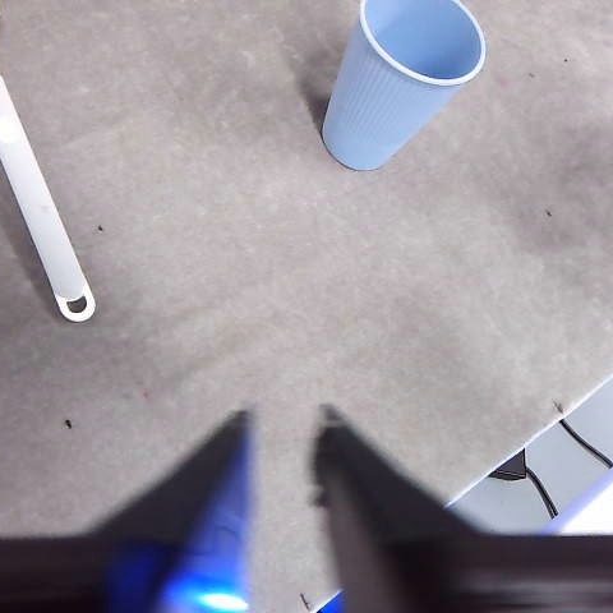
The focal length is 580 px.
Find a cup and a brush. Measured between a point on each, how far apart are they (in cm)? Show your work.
Cup: pixel (402, 83), depth: about 34.1 cm
Brush: pixel (24, 173), depth: about 34.1 cm
Gap across the image: about 22.7 cm
Depth gap = 34.1 - 34.1 = 0.0 cm
Total distance = sqrt(gap across the image^2 + depth gap^2) = sqrt(22.7^2 + 0.0^2) = 22.7 cm
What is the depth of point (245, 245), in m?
0.384
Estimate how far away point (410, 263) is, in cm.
41.5
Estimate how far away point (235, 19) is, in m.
0.459
